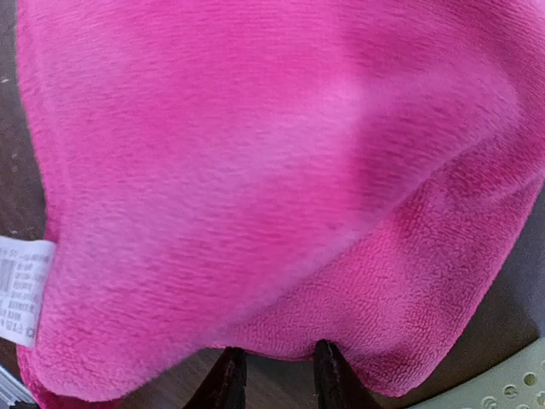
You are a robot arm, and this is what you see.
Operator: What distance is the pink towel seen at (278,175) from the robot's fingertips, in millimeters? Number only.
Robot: 67
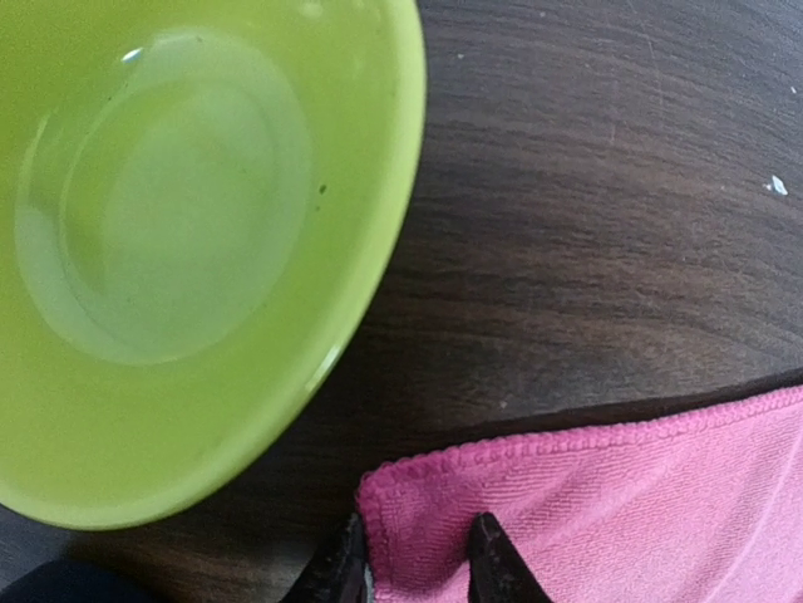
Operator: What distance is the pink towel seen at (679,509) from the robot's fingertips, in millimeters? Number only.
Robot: 76
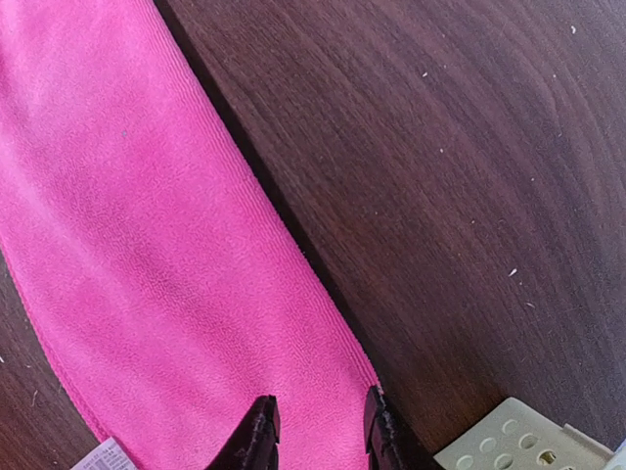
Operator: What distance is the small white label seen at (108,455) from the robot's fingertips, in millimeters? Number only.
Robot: 137
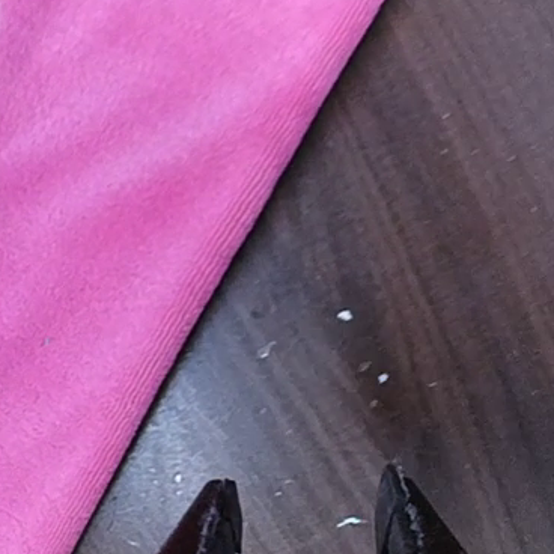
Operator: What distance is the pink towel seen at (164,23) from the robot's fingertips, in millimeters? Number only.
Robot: 141
